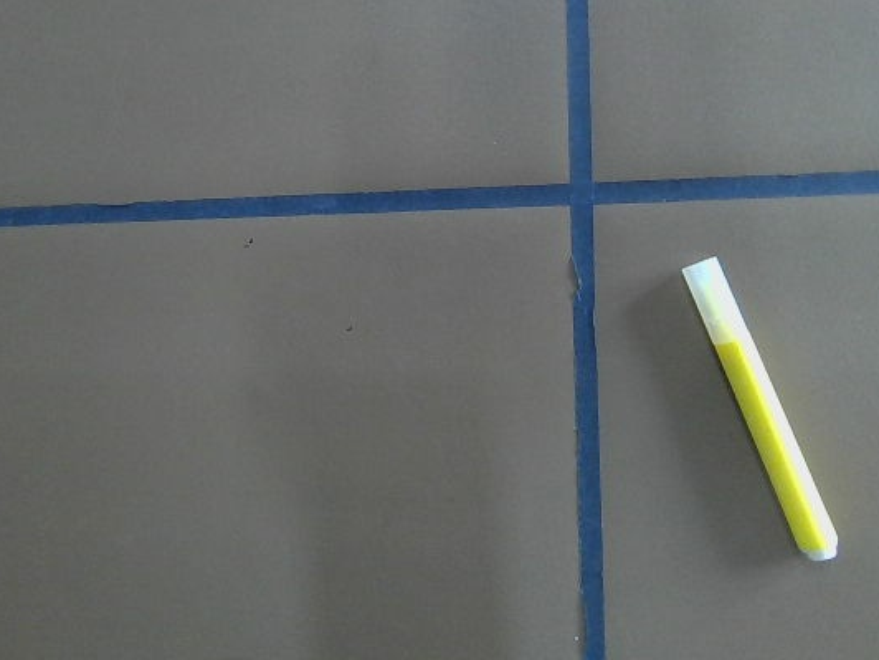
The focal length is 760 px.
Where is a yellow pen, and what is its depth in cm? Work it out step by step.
Location: (808, 520)
Opposite edges: (700, 261), (825, 560)
Span in the image = √((825 - 700)² + (560 - 261)²) = 324 px
Real span ≈ 13.3 cm
Distance from the camera = focal length · real span / span in the image = 760 · 13.3 / 324 = 31.2 cm
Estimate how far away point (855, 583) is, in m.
0.323
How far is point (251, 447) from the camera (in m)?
0.366
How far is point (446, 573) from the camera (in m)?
0.349
